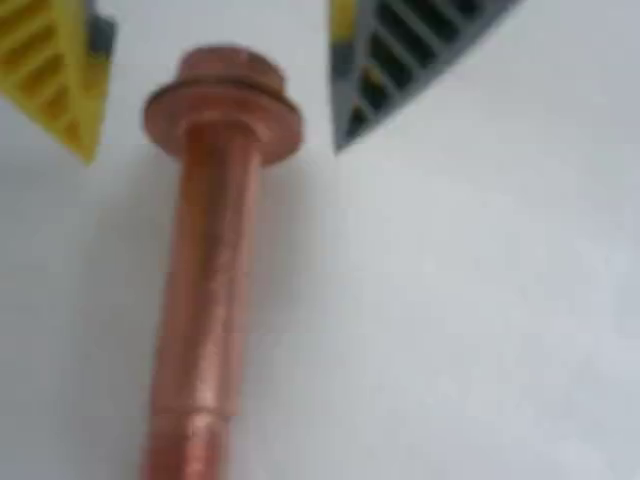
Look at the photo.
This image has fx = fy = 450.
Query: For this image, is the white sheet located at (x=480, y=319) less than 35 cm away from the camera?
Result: yes
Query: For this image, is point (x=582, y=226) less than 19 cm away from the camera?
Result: yes
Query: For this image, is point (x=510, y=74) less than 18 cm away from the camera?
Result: yes
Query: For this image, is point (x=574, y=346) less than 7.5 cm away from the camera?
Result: no
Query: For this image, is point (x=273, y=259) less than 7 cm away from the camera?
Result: no
